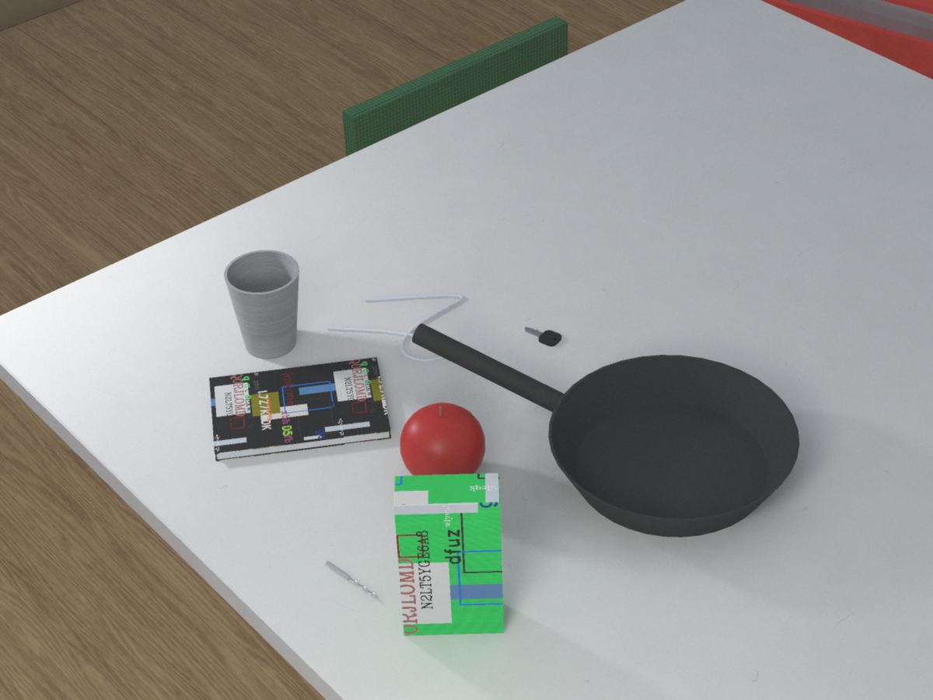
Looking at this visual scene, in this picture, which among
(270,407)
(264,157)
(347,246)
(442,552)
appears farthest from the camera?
(264,157)

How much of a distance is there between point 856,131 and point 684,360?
1.833ft

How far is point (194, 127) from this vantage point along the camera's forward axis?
13.162 ft

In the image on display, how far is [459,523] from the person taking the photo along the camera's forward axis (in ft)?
4.85

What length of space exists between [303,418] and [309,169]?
2132mm

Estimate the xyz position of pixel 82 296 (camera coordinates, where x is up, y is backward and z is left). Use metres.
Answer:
(0.060, -1.974, 0.429)

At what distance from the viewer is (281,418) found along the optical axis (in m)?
1.78

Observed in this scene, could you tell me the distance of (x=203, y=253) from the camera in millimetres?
2032

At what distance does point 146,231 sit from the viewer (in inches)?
145.38

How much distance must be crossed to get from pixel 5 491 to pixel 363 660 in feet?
5.57

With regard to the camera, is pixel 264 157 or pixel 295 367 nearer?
pixel 295 367

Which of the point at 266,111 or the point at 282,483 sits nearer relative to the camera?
the point at 282,483

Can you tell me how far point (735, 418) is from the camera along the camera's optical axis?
1.77 metres

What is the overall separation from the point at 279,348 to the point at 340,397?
105 mm

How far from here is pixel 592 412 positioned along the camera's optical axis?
5.801 feet

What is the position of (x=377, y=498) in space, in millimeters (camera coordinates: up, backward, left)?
(-143, -1704, 86)

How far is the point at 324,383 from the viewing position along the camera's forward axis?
182.5cm
